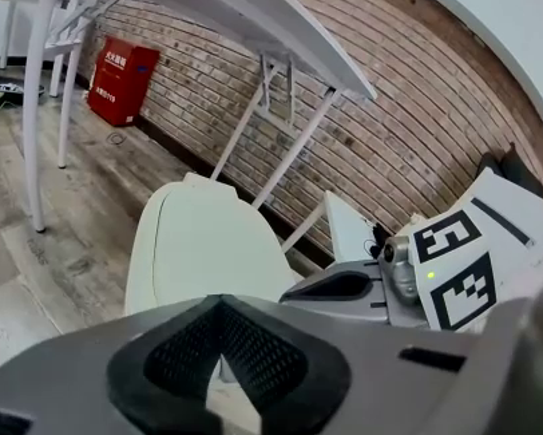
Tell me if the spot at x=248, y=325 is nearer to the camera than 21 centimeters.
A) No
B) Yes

B

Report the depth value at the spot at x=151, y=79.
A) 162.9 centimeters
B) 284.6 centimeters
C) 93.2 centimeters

C

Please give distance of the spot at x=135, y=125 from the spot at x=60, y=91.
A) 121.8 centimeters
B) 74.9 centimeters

B

